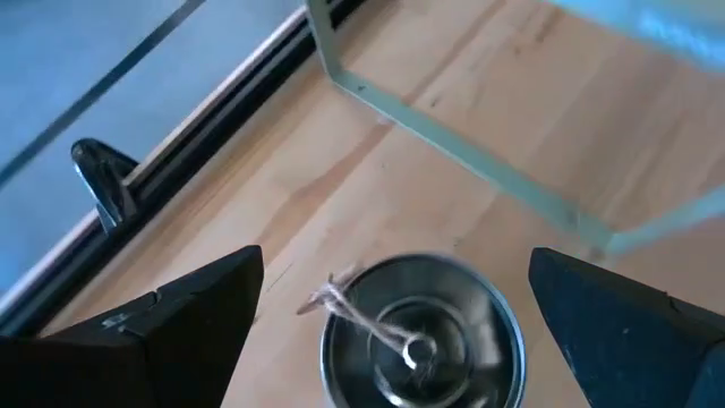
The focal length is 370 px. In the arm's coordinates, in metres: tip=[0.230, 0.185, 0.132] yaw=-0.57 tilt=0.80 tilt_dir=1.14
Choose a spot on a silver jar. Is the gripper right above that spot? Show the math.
Silver jar: pixel (421, 338)
Where the gripper would land: (405, 298)
Offset right in the image: about 0.006 m
Offset up in the image: about -0.015 m
Image right, in the arm's axes = (cos(yaw), sin(yaw)) = (cos(-0.57), sin(-0.57)) = (0.842, -0.540)
Image up, in the arm's axes = (-sin(yaw), cos(yaw)) = (0.540, 0.842)
Move = offset right * image right + offset up * image up = 0.006 * (0.842, -0.540) + (-0.015) * (0.540, 0.842) = (-0.003, -0.016) m
Goal = tip + move = (0.230, 0.185) + (-0.003, -0.016) = (0.227, 0.169) m
Length of the move = sqrt((-0.003)^2 + (-0.016)^2) = 0.016 m
Lined up (within 0.02 m)? 0.016 < 0.02, so yes
